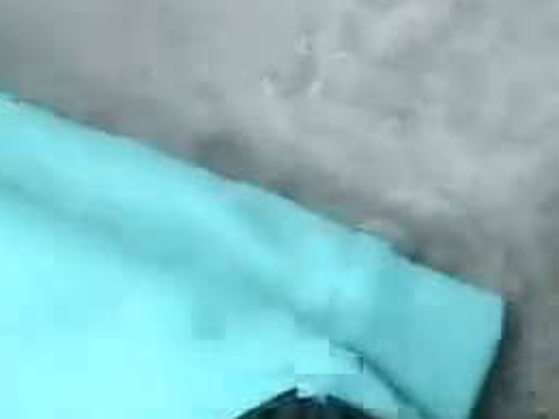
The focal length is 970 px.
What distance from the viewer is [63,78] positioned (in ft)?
0.482

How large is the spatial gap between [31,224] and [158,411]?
3.5 centimetres

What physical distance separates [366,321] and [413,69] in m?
0.039

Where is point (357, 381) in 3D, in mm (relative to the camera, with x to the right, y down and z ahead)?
(12, 26, 148)

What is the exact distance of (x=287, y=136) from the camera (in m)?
0.146

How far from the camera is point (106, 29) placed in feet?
0.471

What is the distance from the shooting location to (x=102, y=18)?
0.469 feet

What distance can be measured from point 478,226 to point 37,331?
0.071 meters

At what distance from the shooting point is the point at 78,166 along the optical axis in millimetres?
148

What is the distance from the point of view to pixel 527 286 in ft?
0.490

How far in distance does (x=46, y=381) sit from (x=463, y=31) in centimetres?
8.5

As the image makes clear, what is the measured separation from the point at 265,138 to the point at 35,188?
0.114 ft

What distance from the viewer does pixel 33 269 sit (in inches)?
6.04

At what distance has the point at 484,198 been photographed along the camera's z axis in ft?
0.476

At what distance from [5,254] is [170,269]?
25 mm

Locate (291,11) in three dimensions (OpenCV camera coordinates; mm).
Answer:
(2, -27, 139)

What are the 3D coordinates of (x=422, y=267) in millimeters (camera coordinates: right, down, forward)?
(22, 9, 149)

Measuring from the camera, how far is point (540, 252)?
0.147m
